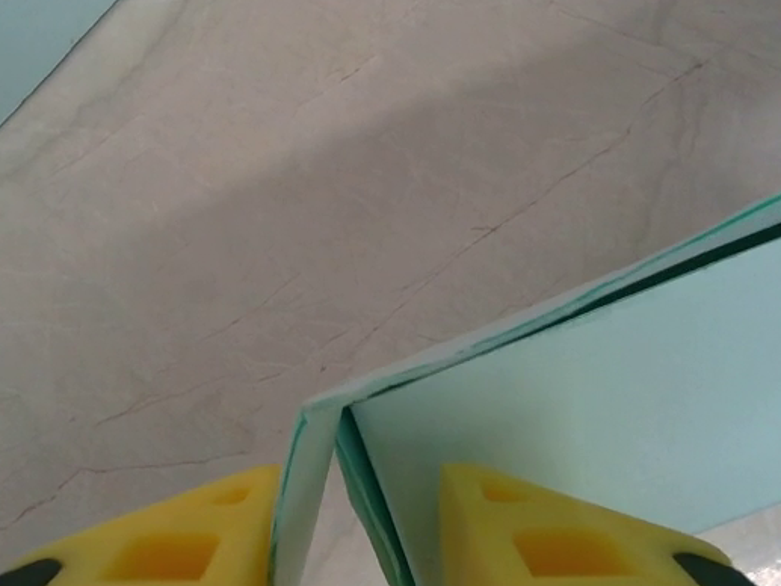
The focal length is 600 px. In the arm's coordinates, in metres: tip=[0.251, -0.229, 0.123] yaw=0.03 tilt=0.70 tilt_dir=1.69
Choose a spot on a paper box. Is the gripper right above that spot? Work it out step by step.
Paper box: at (674, 394)
Spot straight below the gripper: (364, 494)
Gap right in the image ≈ 0.049 m
Gap up in the image ≈ 0.016 m
Image right, in the arm's axes = (cos(yaw), sin(yaw)) = (cos(0.03), sin(0.03)) = (1.000, 0.030)
Image up, in the arm's axes = (-sin(yaw), cos(yaw)) = (-0.030, 1.000)
Move = gap right × image right + gap up × image up = 0.049 × (1.000, 0.030) + 0.016 × (-0.030, 1.000) = (0.049, 0.017) m
New position = tip + move = (0.251, -0.229) + (0.049, 0.017) = (0.300, -0.212) m
Length of the move = √(0.049² + 0.017²) = 0.052 m
Lined up (within 0.02 m)? 0.052 ≥ 0.02, so no
